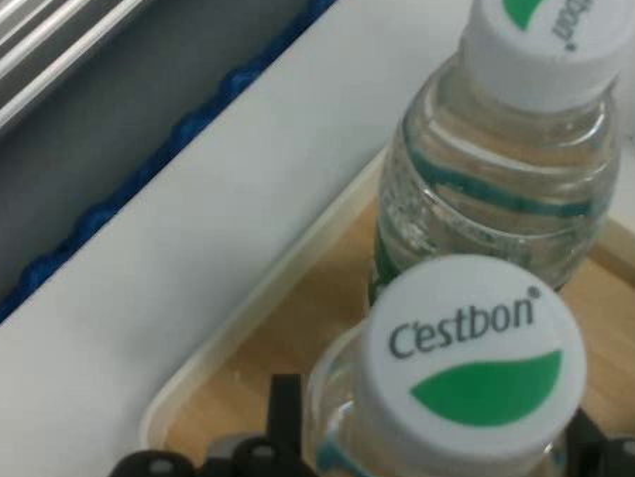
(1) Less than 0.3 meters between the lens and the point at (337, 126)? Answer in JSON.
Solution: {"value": false}
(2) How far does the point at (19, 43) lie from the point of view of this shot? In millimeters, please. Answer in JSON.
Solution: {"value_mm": 464}
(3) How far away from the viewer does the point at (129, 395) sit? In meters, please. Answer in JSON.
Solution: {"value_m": 0.334}
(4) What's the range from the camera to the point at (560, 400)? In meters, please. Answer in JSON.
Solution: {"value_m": 0.133}
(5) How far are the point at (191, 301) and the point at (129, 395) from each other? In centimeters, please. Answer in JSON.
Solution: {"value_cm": 4.6}
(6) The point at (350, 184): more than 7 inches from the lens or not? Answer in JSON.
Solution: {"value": true}
